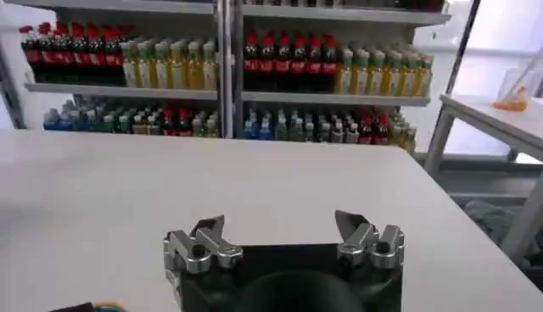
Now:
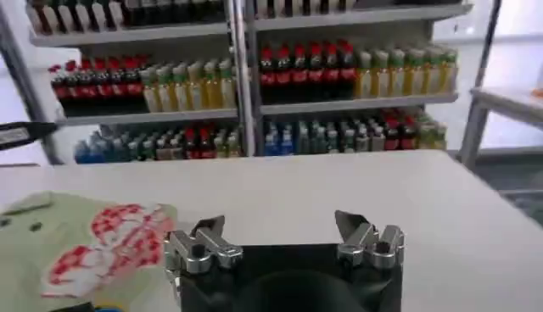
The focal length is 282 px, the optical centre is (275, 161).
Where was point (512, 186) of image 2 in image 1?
[469, 190]
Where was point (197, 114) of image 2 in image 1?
[177, 93]
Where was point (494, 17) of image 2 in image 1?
[468, 29]
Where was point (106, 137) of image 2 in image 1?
[79, 108]
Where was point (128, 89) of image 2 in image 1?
[106, 60]
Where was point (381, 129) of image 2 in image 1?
[356, 125]
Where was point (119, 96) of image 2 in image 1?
[96, 66]
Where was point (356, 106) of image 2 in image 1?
[334, 101]
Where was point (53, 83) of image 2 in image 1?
[23, 45]
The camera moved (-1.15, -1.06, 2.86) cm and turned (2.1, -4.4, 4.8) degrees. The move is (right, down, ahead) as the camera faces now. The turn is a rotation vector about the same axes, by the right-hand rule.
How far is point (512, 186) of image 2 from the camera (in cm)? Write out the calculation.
Same point in image 1: (469, 190)
Lens distortion: small
Corrected for the turn = (469, 190) rotated by (-2.1, 4.4, -4.8) degrees = (506, 184)
Parallax in x = 506 - 512 = -6 px, too small to triangulate
Estimated depth ≈ 180.3 cm
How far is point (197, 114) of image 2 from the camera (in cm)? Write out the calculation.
Same point in image 1: (177, 93)
Lens distortion: small
Corrected for the turn = (177, 93) rotated by (-2.1, 4.4, -4.8) degrees = (197, 113)
Parallax in y = 113 - 114 = -1 px, too small to triangulate
Estimated depth ≈ 129.3 cm
